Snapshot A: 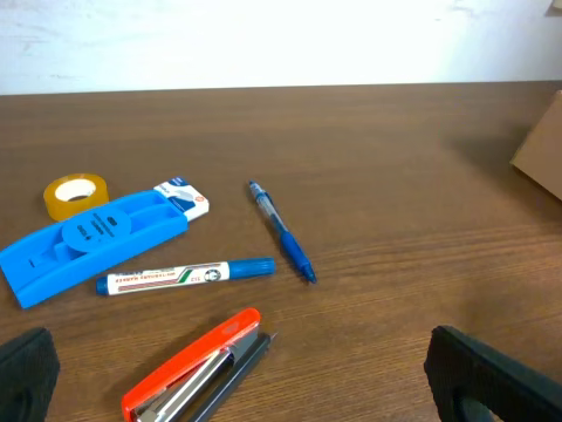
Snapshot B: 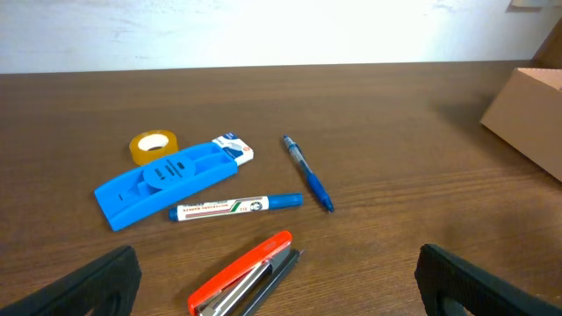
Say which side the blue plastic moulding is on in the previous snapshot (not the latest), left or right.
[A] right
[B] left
B

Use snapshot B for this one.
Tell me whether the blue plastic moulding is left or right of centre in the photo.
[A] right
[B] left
B

